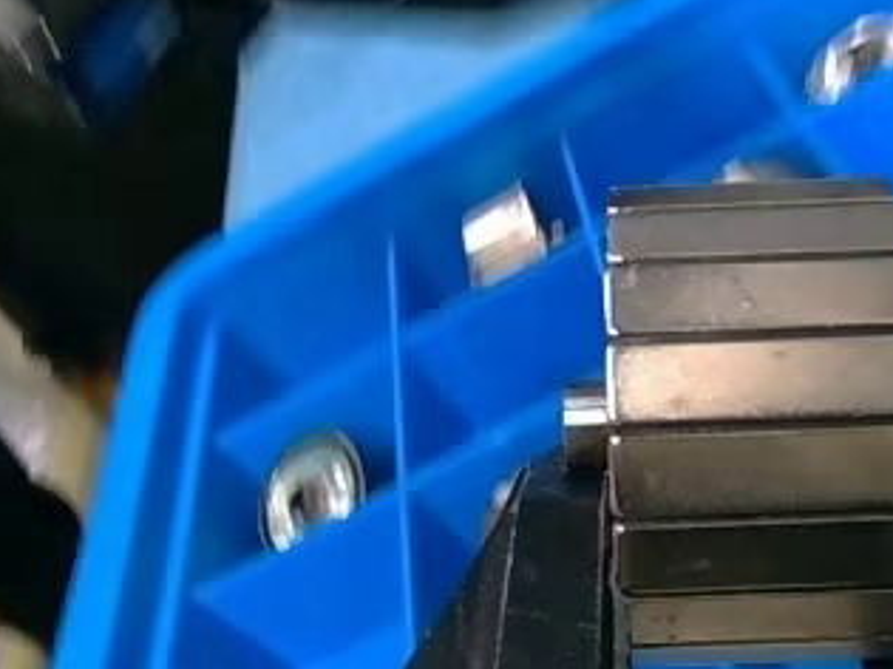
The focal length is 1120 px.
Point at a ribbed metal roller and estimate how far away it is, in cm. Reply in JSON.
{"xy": [769, 423], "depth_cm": 7.7}
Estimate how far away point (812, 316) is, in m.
0.08
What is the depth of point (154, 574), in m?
0.22
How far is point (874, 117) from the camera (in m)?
0.24
